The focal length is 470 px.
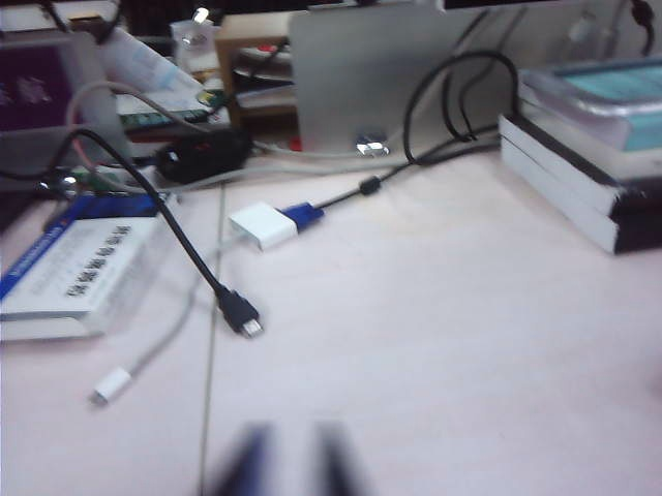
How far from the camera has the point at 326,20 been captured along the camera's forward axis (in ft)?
1.646

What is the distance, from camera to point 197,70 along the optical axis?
0.757 metres

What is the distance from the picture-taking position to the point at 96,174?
1.656ft

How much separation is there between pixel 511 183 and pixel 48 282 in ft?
1.444

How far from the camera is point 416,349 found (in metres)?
0.311

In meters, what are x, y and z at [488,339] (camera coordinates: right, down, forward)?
(0.100, 0.061, 0.316)

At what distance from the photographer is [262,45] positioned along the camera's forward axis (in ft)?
1.889

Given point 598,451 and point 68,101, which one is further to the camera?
point 68,101

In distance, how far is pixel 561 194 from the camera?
0.441 meters

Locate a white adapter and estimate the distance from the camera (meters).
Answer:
[264, 223], 0.432 meters

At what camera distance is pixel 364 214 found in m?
0.464

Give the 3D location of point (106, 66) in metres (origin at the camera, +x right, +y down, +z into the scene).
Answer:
(-0.286, -0.224, 0.579)

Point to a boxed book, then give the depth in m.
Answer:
(78, 273), 0.368 m

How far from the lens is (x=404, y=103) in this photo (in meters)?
0.559

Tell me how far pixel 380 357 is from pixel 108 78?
50.0 cm

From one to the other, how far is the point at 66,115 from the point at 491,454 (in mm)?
506

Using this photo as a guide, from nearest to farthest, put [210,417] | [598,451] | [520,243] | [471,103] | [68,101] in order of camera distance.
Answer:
[598,451] → [210,417] → [520,243] → [68,101] → [471,103]

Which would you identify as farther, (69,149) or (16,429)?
(69,149)

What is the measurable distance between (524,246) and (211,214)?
30.2 centimetres
